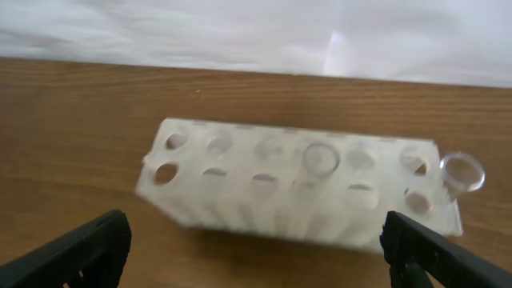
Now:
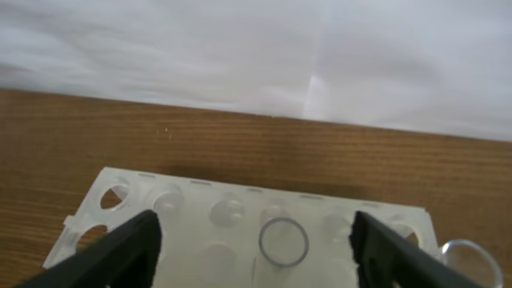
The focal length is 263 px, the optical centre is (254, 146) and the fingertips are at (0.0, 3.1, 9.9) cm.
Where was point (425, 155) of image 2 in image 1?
[440, 104]
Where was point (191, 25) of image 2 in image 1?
out of view
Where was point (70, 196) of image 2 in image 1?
[124, 151]
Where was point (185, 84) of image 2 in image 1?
[212, 47]
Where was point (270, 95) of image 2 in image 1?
[292, 54]
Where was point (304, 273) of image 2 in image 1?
[334, 190]
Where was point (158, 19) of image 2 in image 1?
out of view
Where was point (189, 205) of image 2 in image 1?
[236, 144]
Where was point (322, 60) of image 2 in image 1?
[343, 17]
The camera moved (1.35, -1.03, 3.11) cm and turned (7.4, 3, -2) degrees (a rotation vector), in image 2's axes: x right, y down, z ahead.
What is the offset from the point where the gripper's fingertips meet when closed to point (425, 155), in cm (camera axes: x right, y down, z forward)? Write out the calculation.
In image 1: (440, 104)
Lens distortion: small
With the camera's turn undone = (440, 104) rotated by (-7.4, -3, 2) degrees = (419, 145)
Shift in y = 145 - 155 = -10 px
Pixels from centre = 145 - 146 = -1 px
Depth = (focal length × move down - pixels from centre × move ahead) / shift = (263 × (-1.03) - (-1) × 3.11) / (-10) = (-270.89 - (-3.11)) / (-10) = -267.78 / (-10) = 26.8 cm
Right of the camera ≈ 17.6 cm
Down from the camera ≈ 0.9 cm
Offset = (right, down, depth) - fingertips = (17.6, 0.9, 26.8) - (0.0, 3.1, 9.9) = (17.6, -2.2, 16.9) cm
Between the fingers? no
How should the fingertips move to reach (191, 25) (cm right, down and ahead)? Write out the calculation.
In image 1: out of view, so can't triangulate
Depth by eye ≈ 22.9 cm
Right of the camera ≈ -5.5 cm
Down from the camera ≈ -10.7 cm
Offset = (right, down, depth) - fingertips = (-5.5, -10.7, 22.9) - (0.0, 3.1, 9.9) = (-5.5, -13.8, 13.0) cm
Between the fingers? no
